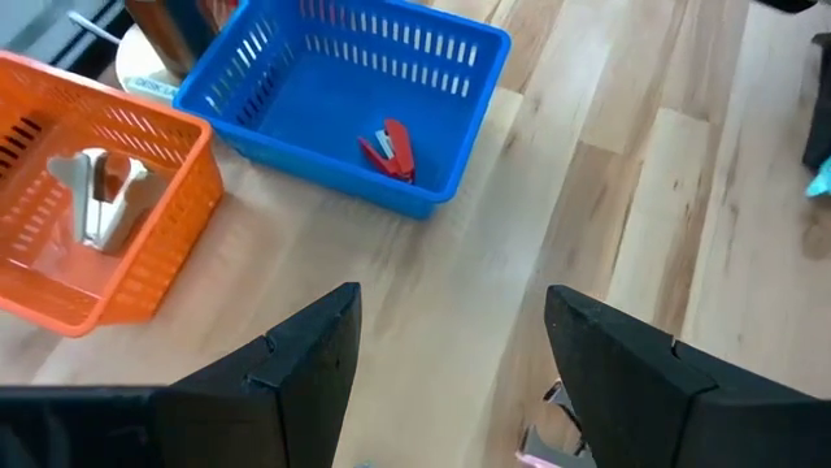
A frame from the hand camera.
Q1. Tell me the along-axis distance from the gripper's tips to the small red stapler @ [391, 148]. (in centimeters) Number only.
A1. 16.5

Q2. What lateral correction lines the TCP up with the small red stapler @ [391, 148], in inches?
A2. left 1.1

